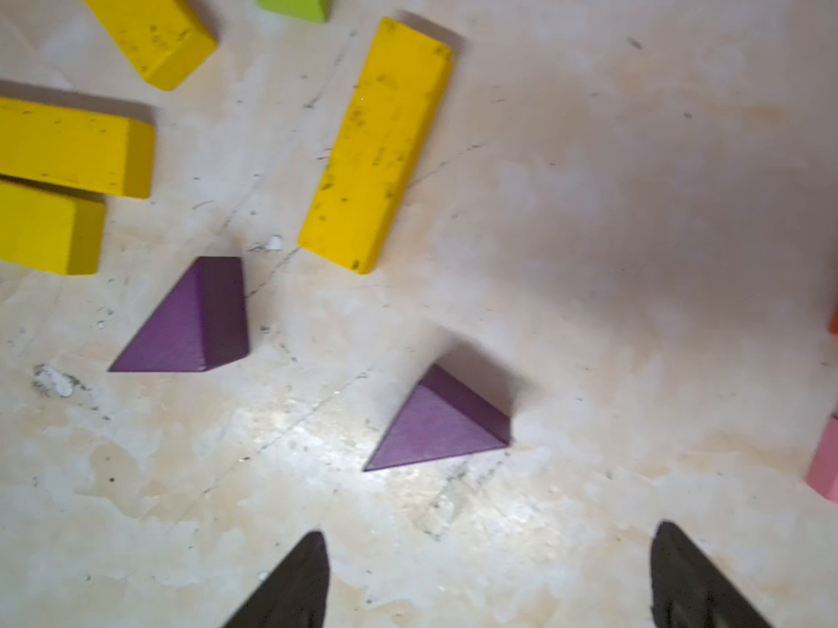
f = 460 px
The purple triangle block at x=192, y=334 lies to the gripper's left.
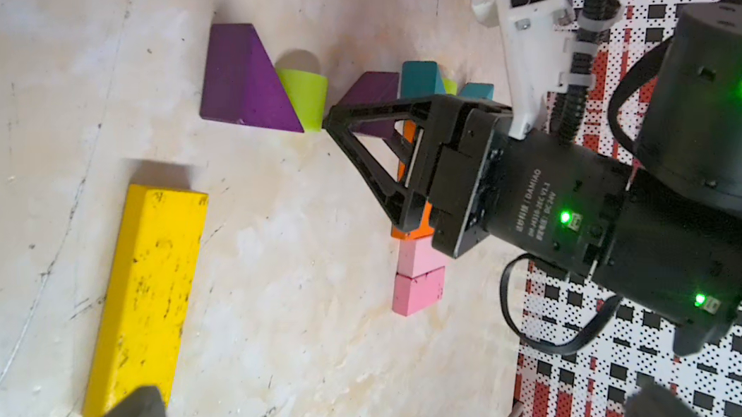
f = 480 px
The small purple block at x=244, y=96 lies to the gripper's left.
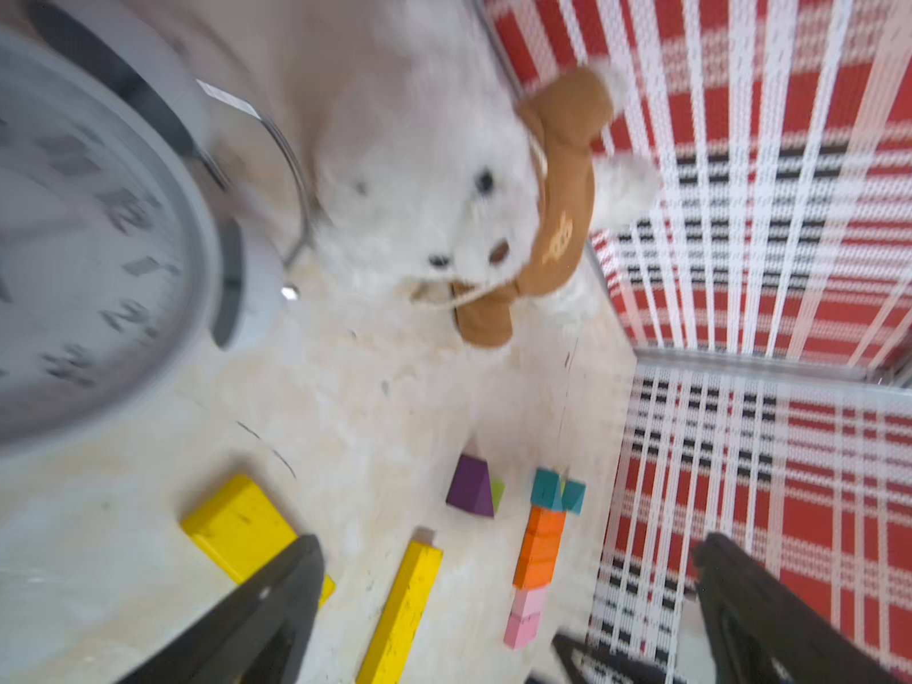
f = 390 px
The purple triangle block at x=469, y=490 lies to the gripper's left.
